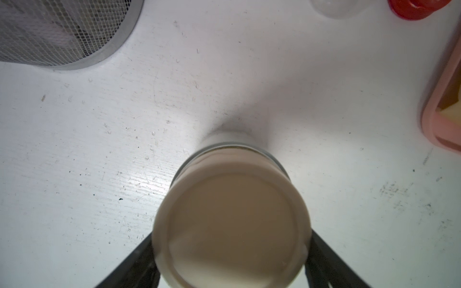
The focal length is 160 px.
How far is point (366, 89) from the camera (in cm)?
18.3
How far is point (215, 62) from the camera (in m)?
0.177
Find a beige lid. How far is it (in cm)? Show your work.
Position in the image: (231, 234)
Edge pixels: (155, 218), (308, 218)
Apparent size = 308 − 155 = 153 px
Physical size ≈ 6.8 cm
Distance from the camera = focal length × physical size / apparent size = 160 × 6.8 / 153 = 7.1 cm
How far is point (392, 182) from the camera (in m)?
0.204
